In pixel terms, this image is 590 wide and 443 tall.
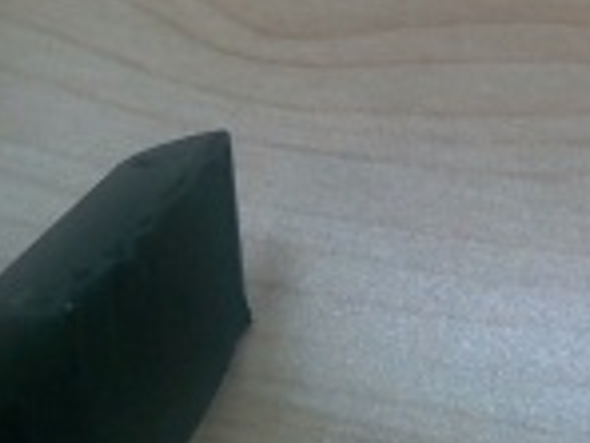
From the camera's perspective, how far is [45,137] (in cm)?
12.5

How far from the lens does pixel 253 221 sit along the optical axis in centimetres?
11.8

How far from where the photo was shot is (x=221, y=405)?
110mm

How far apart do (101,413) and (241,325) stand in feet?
0.13

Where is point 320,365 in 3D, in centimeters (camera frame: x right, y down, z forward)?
(0.4, 1.7, 10.9)

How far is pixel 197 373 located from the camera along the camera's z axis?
87 millimetres

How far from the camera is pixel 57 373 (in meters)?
0.07

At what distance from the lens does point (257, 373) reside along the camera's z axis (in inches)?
4.35

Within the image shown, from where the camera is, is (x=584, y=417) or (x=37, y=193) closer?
(x=584, y=417)

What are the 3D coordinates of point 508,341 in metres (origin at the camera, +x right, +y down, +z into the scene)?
(0.026, 0.015, 0.105)

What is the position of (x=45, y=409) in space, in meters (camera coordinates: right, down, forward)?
(-0.017, 0.013, 0.069)

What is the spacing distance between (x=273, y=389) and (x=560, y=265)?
0.04 m

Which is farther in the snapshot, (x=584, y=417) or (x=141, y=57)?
(x=141, y=57)

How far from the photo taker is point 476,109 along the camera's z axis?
0.381 feet

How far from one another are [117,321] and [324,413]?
40 millimetres

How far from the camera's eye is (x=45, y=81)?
0.13 meters

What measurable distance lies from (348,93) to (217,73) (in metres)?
0.02

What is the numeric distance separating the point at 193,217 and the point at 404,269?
3.5cm

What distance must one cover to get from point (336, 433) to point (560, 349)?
0.03 metres

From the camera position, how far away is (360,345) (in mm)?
109
